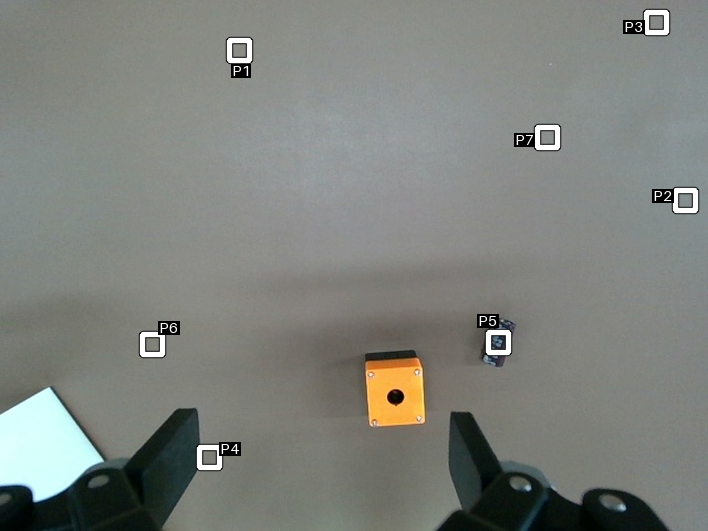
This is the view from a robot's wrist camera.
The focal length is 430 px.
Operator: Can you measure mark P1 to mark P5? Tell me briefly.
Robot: approx 19.9 inches
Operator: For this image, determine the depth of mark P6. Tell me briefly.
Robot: 23.6 inches.
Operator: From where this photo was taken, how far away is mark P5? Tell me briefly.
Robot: Looks like 22.5 inches.
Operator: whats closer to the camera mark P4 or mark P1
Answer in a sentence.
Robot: It looks like mark P1 is nearer.
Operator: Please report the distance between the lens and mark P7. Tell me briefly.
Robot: Roughly 21.7 inches.
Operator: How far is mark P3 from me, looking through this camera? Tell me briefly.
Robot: Roughly 20.8 inches.
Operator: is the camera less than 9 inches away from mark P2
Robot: No.
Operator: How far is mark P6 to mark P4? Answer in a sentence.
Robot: It's about 7.4 inches.
